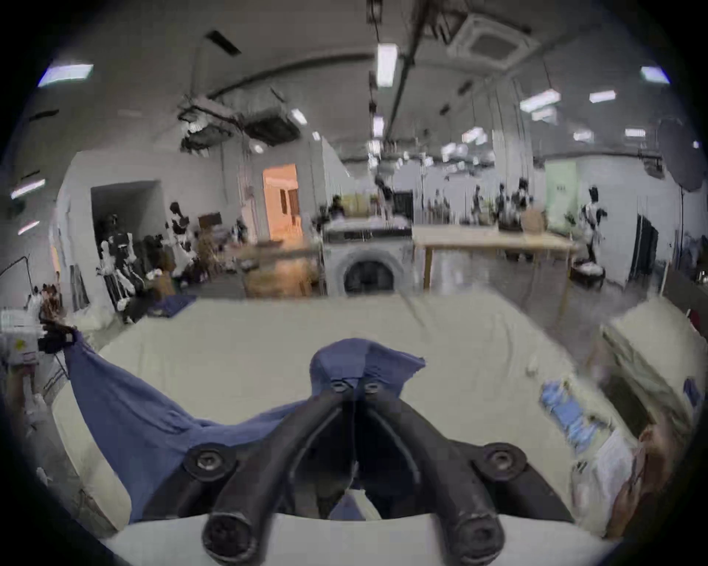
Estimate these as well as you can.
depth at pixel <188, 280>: 292.2 centimetres
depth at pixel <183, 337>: 67.3 centimetres
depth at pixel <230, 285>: 293.7 centimetres
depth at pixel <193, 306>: 95.9 centimetres
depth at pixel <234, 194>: 503.1 centimetres
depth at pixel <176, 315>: 84.9 centimetres
